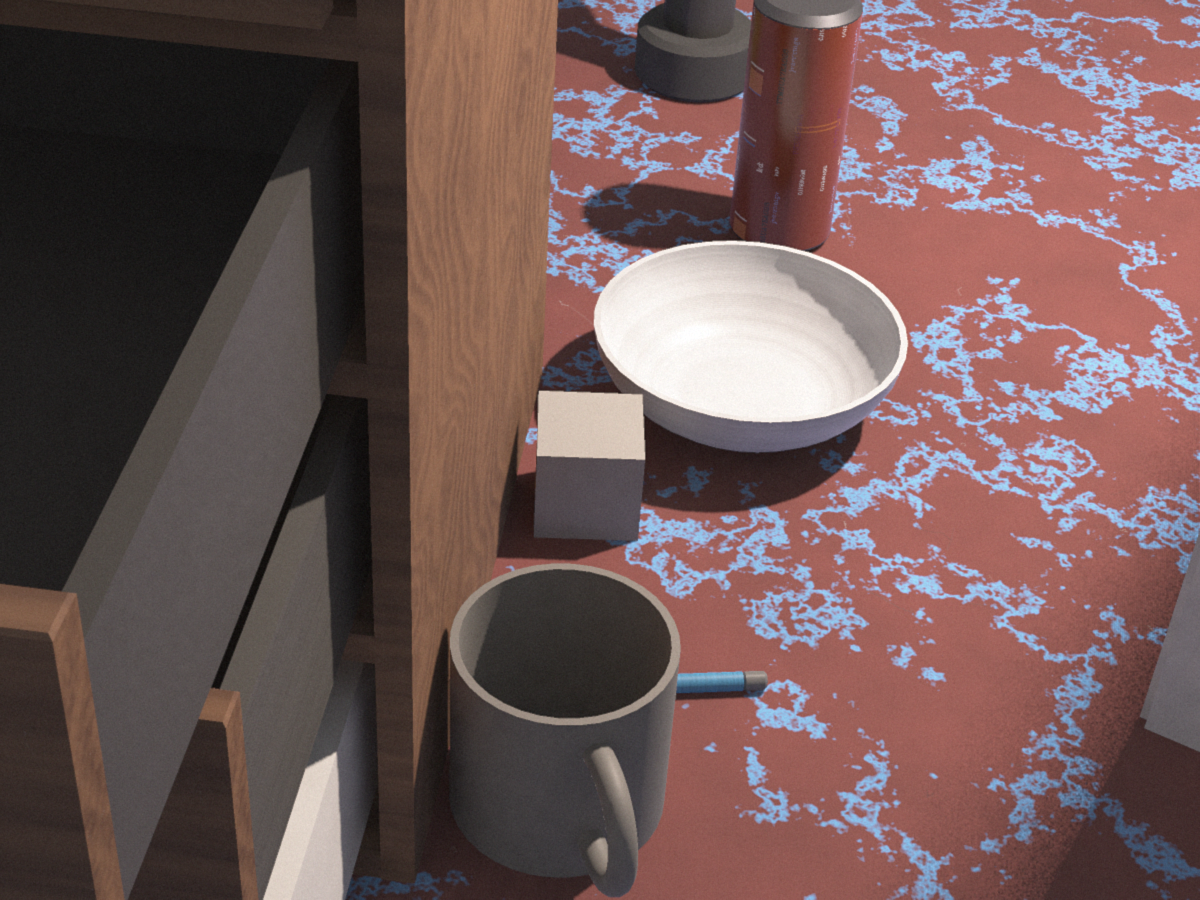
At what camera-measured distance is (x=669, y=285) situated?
93.1 centimetres

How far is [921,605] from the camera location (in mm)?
803

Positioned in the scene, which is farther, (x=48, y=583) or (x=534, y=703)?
(x=534, y=703)

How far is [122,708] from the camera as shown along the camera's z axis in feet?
1.233

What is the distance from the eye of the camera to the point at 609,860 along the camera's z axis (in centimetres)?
63.1

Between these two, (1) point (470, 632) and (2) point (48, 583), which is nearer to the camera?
(2) point (48, 583)

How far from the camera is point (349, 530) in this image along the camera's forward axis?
58.7 centimetres

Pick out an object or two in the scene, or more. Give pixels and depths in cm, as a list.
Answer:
- can [794,120]: 95.3 cm
- bowl [749,344]: 93.4 cm

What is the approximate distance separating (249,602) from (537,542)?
0.743 ft

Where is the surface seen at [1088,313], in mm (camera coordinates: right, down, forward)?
(245, -68, 979)

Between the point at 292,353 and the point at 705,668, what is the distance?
32.6 cm

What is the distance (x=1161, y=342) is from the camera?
962 mm

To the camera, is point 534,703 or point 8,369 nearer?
point 8,369

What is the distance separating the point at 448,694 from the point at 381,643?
0.106 meters

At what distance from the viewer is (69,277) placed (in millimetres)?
562

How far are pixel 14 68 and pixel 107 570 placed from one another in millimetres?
304

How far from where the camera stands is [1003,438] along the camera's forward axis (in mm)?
894

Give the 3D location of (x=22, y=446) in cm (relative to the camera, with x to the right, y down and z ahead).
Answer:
(-14.8, -0.1, 50.1)
